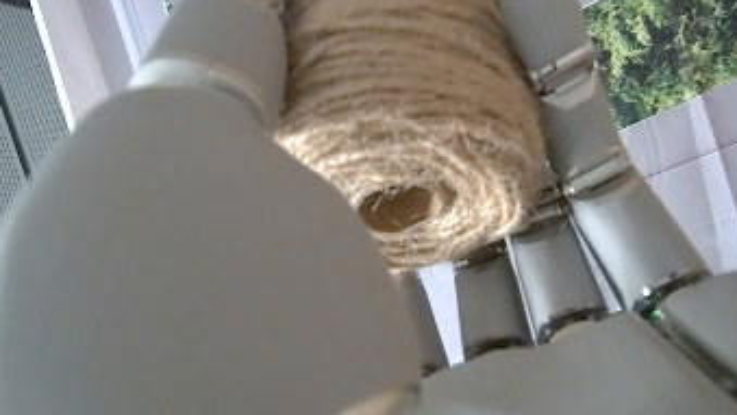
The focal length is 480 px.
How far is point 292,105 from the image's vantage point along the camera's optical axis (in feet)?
0.31

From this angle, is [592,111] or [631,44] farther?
[631,44]

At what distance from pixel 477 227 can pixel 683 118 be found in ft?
1.38

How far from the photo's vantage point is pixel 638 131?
441 millimetres

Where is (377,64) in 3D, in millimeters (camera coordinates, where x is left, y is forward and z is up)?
(-2, 92, 25)

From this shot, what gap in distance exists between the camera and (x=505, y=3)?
10.3 centimetres

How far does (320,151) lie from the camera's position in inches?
3.72

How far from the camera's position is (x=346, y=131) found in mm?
91

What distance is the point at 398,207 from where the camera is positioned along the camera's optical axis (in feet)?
0.36

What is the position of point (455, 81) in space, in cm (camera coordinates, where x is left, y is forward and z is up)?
(-1.7, 9.2, 2.2)

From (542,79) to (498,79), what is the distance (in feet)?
0.04

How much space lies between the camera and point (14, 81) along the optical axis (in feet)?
4.61

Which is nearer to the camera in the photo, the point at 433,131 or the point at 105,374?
the point at 105,374

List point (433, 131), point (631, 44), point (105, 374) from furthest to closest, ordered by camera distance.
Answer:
1. point (631, 44)
2. point (433, 131)
3. point (105, 374)

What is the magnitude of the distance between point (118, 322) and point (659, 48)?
503 millimetres

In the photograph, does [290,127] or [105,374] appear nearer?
[105,374]

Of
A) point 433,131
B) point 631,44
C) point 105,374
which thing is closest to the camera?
point 105,374

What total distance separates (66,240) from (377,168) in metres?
0.06

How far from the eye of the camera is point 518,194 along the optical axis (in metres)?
0.10

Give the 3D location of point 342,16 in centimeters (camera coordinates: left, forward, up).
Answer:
(0.5, 9.5, 3.4)

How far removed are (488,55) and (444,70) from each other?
0.01 meters

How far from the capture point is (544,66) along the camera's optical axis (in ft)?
0.33

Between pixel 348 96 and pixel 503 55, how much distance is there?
0.04m
